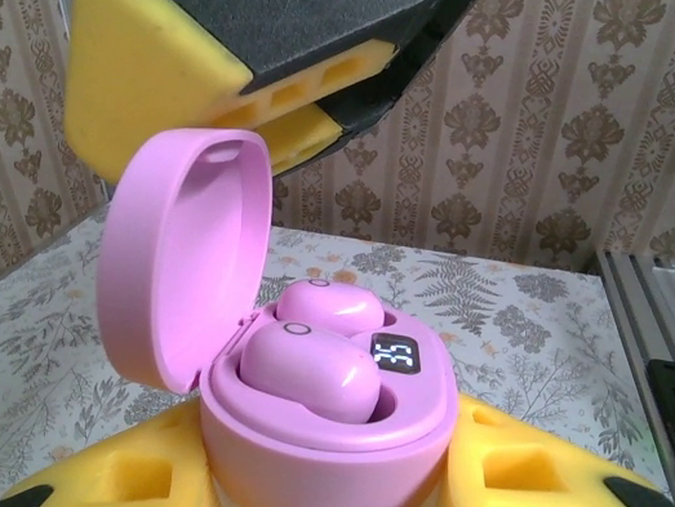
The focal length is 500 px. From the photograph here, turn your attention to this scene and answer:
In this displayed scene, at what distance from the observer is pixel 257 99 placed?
0.279 feet

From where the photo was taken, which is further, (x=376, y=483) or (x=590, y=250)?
(x=590, y=250)

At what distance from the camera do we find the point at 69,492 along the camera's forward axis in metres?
0.060

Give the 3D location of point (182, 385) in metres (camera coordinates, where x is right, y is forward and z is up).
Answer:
(-0.023, 0.073, -0.019)

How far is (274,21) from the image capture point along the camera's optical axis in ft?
0.253

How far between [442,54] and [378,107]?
506 mm

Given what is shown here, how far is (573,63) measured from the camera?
57.3 centimetres

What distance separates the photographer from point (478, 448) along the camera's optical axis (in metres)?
0.071

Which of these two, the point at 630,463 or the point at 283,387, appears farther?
the point at 630,463

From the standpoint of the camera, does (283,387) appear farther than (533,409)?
No

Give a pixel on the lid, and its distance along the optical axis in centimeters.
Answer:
(183, 267), 8.7 centimeters

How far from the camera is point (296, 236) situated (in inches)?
27.30

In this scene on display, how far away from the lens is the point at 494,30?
1.887 ft

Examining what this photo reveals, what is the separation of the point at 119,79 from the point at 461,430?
0.078 metres

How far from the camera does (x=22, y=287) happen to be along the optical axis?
57.9 centimetres

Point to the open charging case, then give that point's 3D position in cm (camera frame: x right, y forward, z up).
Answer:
[338, 441], at (0.0, 6.1, -2.3)

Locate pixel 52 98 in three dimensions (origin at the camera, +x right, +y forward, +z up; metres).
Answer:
(-0.393, 0.667, 0.213)

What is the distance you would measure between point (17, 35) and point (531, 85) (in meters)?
0.632

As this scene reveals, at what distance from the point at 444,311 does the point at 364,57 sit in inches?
19.64
